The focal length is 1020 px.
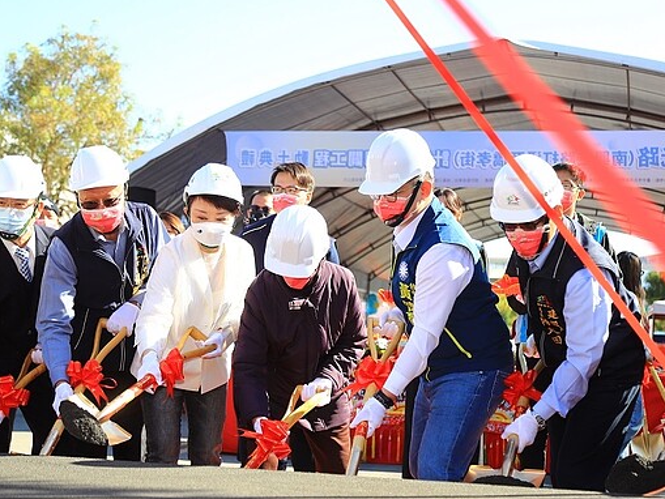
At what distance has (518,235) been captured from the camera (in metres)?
3.55

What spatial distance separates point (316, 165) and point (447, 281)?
7385 millimetres

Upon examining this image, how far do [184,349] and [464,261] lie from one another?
1234 mm

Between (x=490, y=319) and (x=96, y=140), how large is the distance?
19.4m

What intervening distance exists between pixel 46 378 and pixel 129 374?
36 cm

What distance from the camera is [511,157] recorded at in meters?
2.24

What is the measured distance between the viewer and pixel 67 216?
21729 millimetres

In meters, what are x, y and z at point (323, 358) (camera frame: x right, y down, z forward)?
(-0.04, 0.43, 4.01)

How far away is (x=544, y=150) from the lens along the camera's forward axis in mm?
10199

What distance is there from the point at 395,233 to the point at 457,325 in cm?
40

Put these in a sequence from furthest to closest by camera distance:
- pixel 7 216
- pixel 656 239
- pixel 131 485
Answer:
1. pixel 7 216
2. pixel 131 485
3. pixel 656 239

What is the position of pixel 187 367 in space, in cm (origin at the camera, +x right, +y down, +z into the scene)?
(-56, 46, 395)

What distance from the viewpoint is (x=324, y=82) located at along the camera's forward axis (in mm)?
13235

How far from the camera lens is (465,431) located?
338 cm

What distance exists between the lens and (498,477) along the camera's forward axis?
3052mm

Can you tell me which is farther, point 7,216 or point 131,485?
point 7,216

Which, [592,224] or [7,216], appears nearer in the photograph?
[7,216]

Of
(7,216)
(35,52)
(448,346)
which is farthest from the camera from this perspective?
(35,52)

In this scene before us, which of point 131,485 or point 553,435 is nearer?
point 131,485

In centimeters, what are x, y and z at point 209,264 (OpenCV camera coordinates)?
(-50, 6, 411)

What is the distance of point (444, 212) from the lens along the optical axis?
3.61 m

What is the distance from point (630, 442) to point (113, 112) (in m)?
19.5

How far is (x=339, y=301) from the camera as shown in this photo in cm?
401
